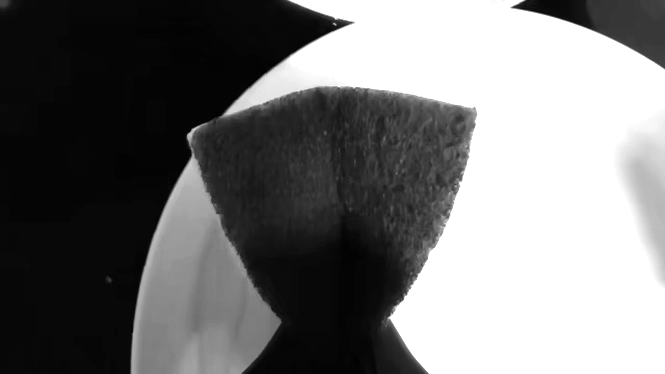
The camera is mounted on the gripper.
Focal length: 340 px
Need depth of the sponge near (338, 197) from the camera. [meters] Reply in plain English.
In camera coordinates, the sponge near (338, 197) has a depth of 0.071 m.

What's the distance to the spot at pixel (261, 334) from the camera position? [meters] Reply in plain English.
Looking through the camera, the spot at pixel (261, 334) is about 0.102 m away.

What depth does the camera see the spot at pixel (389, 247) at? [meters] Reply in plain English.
Relative to the camera, the spot at pixel (389, 247) sits at a depth of 0.069 m.

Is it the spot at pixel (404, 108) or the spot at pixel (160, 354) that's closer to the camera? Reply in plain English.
Between the spot at pixel (404, 108) and the spot at pixel (160, 354), the lens is nearest to the spot at pixel (404, 108).

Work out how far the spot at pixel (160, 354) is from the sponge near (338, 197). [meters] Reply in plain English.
The Euclidean distance from the spot at pixel (160, 354) to the sponge near (338, 197) measures 0.066 m.

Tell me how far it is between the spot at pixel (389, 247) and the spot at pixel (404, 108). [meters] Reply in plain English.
Measured point to point, the spot at pixel (389, 247) and the spot at pixel (404, 108) are 0.029 m apart.

